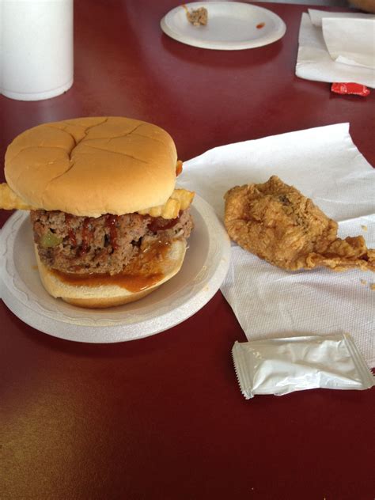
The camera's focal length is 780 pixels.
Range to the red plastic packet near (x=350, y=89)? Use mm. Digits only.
825

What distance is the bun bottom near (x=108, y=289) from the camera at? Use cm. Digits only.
51.2

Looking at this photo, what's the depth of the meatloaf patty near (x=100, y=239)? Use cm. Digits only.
51.3

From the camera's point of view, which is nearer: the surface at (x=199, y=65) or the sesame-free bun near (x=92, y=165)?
sesame-free bun near (x=92, y=165)

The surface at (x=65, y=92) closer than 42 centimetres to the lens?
no

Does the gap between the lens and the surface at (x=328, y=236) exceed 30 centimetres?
yes

